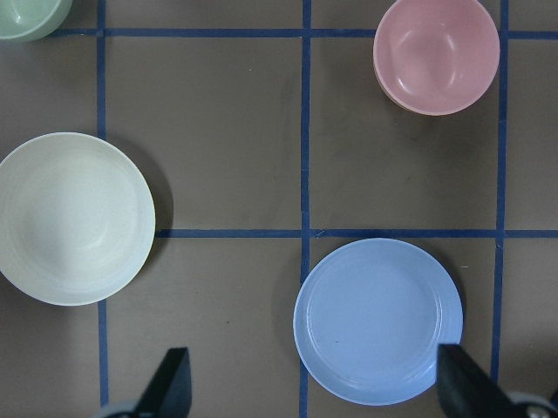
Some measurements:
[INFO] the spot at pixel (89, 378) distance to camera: 499 millimetres
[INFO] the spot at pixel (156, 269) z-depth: 493 millimetres
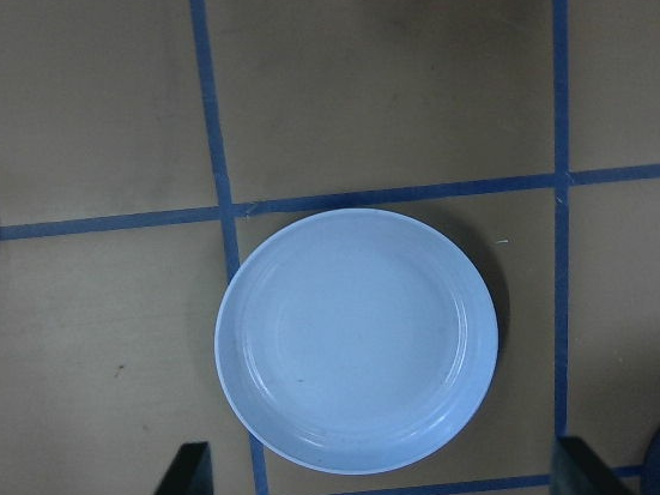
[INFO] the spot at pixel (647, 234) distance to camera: 401 millimetres
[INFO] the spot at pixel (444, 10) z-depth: 370 millimetres
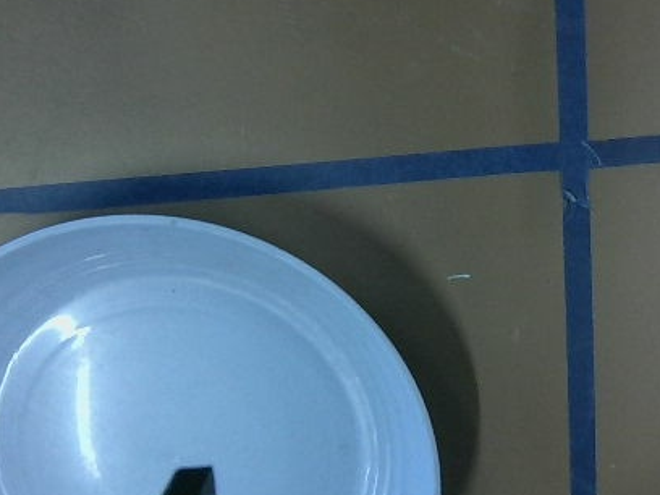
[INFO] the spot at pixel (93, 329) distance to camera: 281 millimetres
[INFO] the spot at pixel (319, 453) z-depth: 288 millimetres
